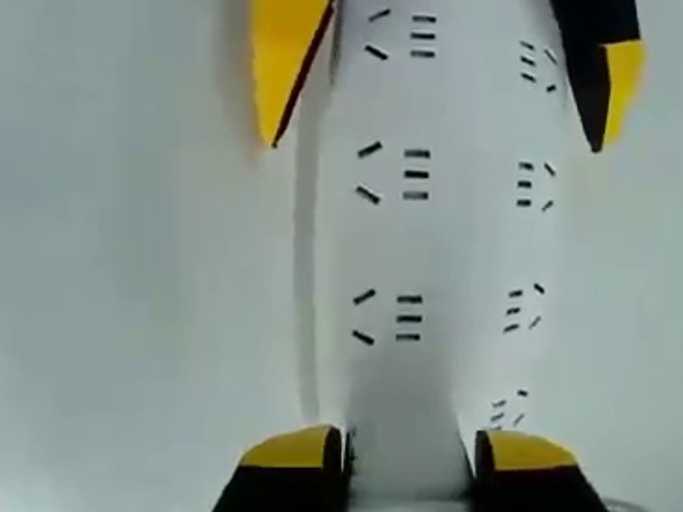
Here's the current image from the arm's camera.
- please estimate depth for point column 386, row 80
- 0.11 meters
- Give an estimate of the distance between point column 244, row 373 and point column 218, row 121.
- 0.10 meters
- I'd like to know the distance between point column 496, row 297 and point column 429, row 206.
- 0.04 meters
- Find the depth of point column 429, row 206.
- 0.12 meters
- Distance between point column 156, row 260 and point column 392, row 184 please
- 0.09 meters
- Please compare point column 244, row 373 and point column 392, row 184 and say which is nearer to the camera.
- Point column 392, row 184
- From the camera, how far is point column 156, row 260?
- 0.14 meters
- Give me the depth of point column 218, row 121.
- 0.13 meters
